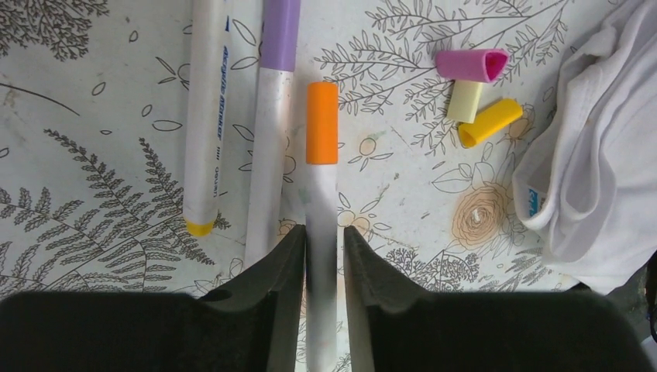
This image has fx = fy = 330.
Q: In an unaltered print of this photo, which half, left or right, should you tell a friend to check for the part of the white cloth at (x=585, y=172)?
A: Right
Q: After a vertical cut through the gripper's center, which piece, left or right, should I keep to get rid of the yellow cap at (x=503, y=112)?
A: Left
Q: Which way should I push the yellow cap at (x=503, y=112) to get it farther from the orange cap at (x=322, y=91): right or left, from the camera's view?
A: Right
